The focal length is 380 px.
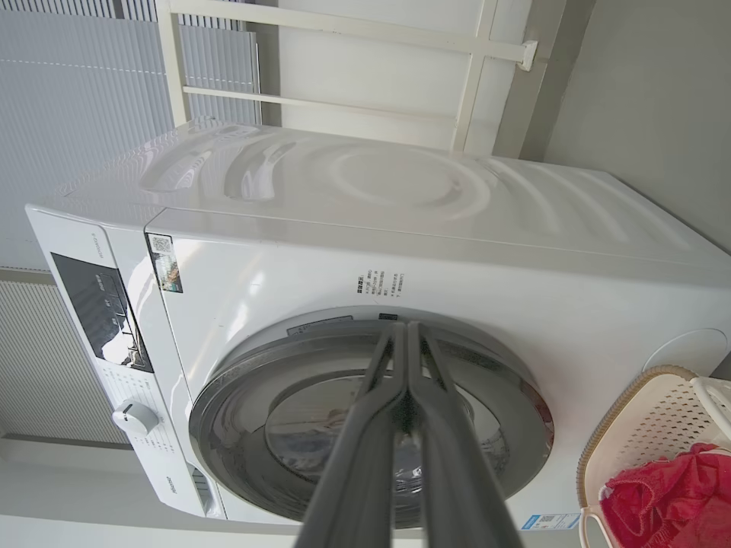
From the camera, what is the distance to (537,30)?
103.6 cm

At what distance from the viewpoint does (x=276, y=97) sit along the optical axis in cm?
122.5

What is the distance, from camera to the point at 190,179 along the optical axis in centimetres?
50.3

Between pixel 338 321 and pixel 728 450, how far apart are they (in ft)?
1.629

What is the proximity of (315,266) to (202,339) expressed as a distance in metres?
0.171

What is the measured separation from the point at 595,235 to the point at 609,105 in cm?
51.9

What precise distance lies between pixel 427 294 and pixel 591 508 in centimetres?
43.0

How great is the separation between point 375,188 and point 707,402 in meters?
0.455

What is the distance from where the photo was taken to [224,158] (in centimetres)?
58.0

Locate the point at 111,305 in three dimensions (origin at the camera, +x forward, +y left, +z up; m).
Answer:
(0.429, 0.279, -0.036)

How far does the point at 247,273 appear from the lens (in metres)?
0.399

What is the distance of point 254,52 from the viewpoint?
1.175 m

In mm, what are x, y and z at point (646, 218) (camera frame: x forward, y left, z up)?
(543, -427, 87)

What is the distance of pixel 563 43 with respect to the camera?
952mm

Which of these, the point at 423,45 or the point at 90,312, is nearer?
the point at 90,312

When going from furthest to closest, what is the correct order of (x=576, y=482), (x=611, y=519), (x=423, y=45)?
(x=423, y=45) > (x=576, y=482) > (x=611, y=519)

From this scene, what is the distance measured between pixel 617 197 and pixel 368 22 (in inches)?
32.64

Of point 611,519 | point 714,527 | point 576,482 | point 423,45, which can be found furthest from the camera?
point 423,45

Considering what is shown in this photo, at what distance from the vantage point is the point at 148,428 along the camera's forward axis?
50.3 centimetres

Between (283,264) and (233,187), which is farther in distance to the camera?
(233,187)

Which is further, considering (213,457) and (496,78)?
(496,78)

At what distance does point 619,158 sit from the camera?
2.428 feet

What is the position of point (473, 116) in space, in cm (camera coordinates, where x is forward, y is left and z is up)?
(125.0, -35.4, 51.7)
